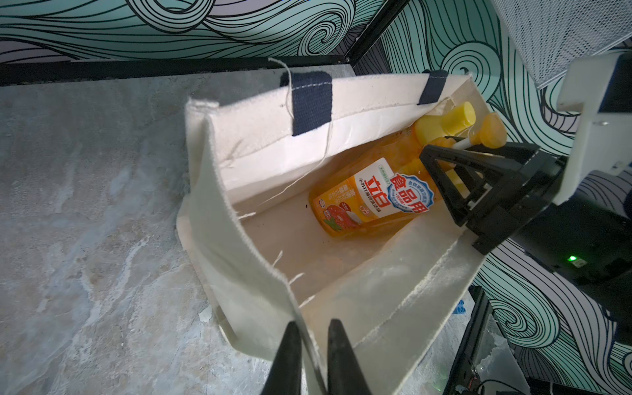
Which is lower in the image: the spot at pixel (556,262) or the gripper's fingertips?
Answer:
The gripper's fingertips.
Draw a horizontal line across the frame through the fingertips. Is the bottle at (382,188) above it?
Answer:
Yes.
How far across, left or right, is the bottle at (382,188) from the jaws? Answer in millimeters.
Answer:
Right: 86 mm.
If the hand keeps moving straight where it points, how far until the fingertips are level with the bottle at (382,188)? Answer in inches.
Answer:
Roughly 7.2 in.
